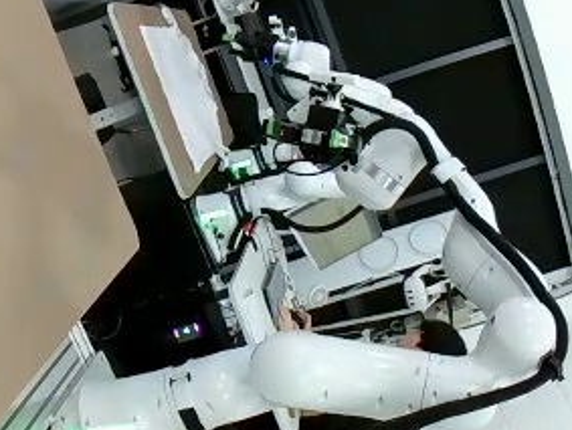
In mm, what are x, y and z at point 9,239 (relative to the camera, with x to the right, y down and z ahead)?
(-310, 24, 783)

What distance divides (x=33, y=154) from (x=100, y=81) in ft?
6.802

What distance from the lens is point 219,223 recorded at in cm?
222.7

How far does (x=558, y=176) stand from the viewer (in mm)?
4705

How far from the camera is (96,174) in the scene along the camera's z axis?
1.106 meters

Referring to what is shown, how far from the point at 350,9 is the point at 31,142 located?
3.967 m

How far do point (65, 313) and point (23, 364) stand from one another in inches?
5.75

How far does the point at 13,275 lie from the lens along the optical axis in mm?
763

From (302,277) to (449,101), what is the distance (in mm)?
2069

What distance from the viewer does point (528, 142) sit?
476.1cm

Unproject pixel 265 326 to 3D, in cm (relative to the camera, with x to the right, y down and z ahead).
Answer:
(-6.6, 36.7, 241.2)

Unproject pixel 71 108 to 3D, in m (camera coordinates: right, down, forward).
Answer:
(-0.329, -0.169, 1.096)

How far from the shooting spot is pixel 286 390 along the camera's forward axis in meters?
0.980

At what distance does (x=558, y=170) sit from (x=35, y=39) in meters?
4.245

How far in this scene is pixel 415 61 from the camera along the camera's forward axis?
4676mm

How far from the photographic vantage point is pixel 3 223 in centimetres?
77.8

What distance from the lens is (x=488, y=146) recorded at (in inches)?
188.91

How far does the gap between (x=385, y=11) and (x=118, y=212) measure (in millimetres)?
3804
